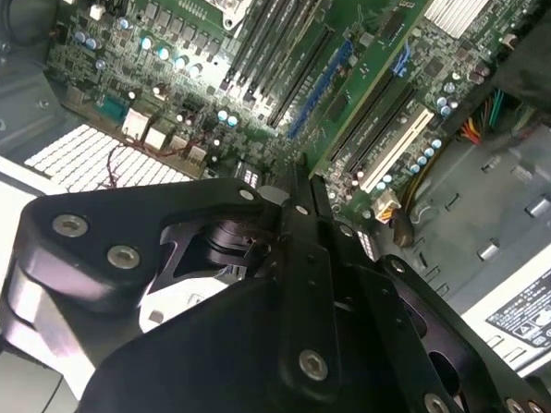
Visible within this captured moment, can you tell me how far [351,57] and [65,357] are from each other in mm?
271

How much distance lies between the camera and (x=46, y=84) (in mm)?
259

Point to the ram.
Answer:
[380,69]

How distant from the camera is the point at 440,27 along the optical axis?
26.5 cm

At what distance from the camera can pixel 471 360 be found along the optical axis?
9.6 cm

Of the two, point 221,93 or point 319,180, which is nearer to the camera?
point 319,180

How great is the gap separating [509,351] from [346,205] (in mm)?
175

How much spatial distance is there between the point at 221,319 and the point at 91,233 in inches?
1.25

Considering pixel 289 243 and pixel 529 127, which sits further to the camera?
pixel 529 127

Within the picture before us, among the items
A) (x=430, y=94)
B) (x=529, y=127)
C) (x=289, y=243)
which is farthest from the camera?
(x=430, y=94)

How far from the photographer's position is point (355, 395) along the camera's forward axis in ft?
0.23

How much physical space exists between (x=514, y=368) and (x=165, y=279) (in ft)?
0.84

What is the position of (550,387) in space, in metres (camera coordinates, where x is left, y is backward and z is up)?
(-0.379, -0.499, -0.250)

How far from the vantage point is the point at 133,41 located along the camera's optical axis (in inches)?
11.36

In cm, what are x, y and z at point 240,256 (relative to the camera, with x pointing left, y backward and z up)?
(1.1, -11.6, -1.6)

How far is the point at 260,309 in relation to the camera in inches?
3.18

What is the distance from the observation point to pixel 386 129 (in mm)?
309

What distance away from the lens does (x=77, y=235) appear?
0.237 feet
